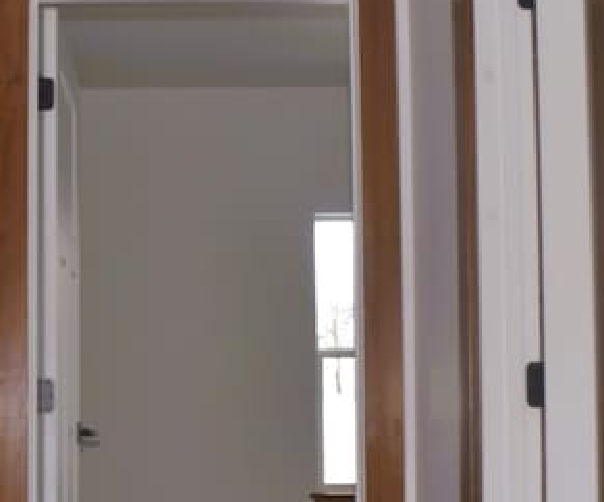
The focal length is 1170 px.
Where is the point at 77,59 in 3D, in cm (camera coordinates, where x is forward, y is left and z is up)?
(548, 105, 90)

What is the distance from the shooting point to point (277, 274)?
612cm

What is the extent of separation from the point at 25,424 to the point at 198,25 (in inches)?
105

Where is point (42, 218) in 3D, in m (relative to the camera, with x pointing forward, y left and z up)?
(3.00, 0.67, 0.08)

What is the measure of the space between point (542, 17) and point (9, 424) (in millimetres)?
1524

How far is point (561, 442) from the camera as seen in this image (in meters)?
2.25

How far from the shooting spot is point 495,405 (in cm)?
228

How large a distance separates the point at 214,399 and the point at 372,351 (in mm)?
3217

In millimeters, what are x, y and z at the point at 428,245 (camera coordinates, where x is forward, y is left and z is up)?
(2730, -287, 10)

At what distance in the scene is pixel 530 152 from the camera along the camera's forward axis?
91.9 inches

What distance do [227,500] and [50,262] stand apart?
3.16 metres

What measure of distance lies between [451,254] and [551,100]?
38 cm

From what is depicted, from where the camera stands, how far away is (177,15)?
4.91 m

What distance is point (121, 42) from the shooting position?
17.2 ft

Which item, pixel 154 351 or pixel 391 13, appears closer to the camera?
pixel 391 13

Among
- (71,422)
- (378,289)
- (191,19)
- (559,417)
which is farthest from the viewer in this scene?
(191,19)

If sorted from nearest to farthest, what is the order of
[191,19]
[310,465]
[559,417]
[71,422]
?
[559,417]
[71,422]
[191,19]
[310,465]

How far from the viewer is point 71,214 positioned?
11.8 ft

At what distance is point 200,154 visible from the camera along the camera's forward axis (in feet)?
20.2

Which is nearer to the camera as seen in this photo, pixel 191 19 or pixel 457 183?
pixel 457 183

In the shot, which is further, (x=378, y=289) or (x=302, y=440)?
(x=302, y=440)

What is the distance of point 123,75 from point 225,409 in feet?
5.79

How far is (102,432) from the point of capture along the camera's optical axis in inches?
233
